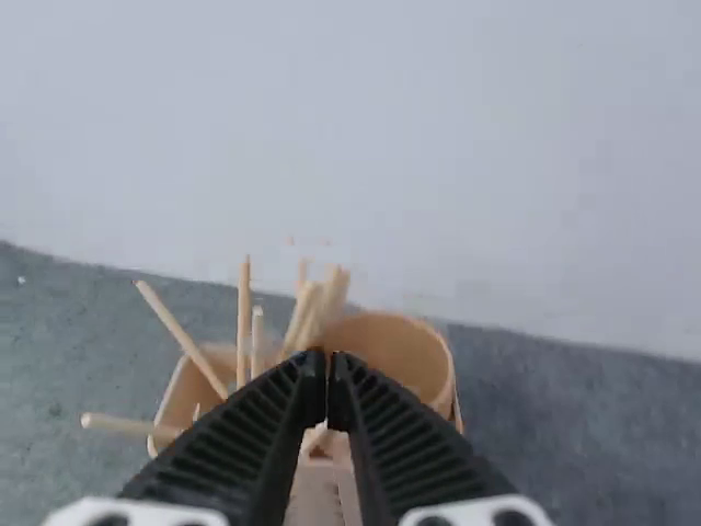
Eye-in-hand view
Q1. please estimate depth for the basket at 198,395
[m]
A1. 0.282

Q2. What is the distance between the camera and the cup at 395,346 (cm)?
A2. 27.3

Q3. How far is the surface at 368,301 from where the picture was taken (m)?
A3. 0.531

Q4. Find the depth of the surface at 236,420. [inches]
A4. 3.8

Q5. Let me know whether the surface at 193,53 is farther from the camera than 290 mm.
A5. yes

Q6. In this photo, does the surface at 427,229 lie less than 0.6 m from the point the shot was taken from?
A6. yes

